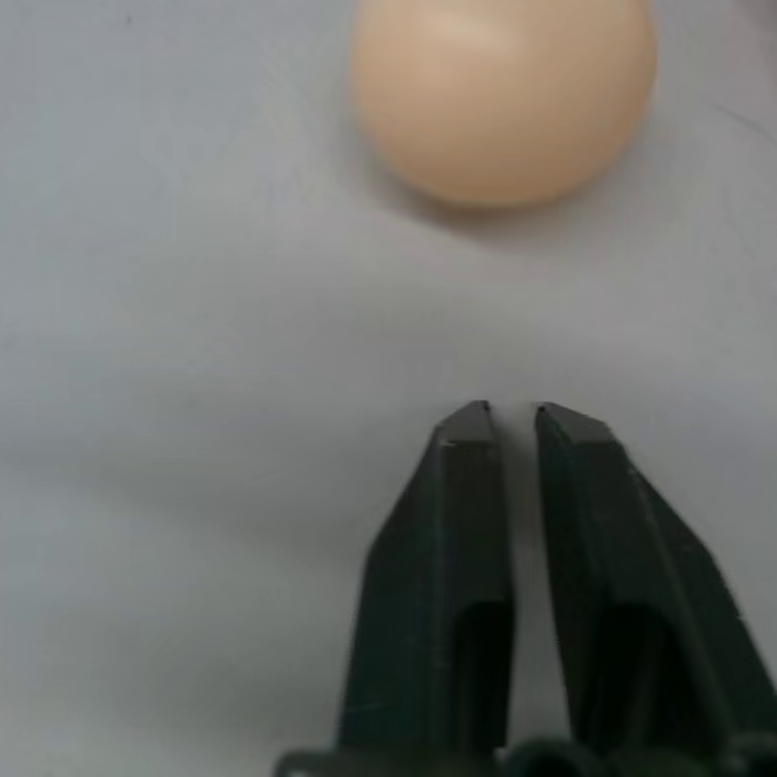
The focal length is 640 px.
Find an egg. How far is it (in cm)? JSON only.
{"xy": [496, 104], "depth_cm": 7.6}
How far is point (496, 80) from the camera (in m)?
0.075
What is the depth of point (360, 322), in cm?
9.9
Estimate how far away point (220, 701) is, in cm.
8.4
